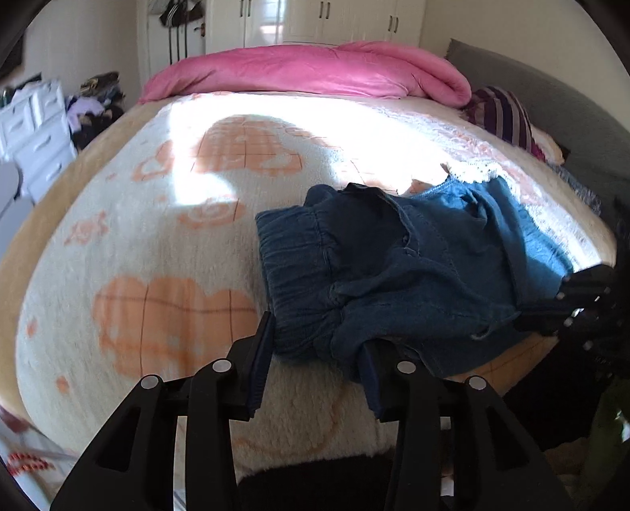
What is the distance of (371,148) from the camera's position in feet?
1.275

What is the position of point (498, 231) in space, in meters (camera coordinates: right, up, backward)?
(0.217, 0.029, -0.231)

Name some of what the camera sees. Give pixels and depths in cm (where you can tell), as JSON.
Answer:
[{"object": "striped pillow", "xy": [504, 116]}, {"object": "pink duvet", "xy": [315, 71], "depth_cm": 67.7}]

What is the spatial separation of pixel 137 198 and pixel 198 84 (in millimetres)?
688

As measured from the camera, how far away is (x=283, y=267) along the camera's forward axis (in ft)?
0.442

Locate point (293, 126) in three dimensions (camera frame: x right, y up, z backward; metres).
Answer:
(-0.040, 0.247, -0.423)

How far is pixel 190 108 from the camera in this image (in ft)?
1.591

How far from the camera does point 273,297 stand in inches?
5.00

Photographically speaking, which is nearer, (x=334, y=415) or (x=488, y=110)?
(x=334, y=415)

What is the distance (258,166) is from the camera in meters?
0.303

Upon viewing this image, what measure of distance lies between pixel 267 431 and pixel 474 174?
17.84 inches

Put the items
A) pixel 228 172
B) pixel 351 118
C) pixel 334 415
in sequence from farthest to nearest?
pixel 351 118 > pixel 228 172 > pixel 334 415

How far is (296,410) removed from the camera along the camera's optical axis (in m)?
0.131

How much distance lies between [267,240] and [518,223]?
32.0 centimetres

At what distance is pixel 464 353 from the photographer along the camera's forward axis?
0.153 m

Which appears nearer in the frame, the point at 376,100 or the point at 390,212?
the point at 390,212

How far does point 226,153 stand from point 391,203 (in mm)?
271

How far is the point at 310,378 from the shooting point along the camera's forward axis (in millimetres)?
143
